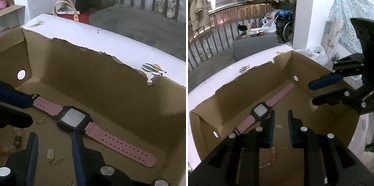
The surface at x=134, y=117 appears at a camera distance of 24 cm.
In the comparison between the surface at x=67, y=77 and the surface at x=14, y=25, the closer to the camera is the surface at x=67, y=77.
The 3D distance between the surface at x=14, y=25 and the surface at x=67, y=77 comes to 126 cm.
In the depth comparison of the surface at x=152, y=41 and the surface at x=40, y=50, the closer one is the surface at x=40, y=50.
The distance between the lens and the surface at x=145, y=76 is 20 cm.
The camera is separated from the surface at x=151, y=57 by 42 cm.
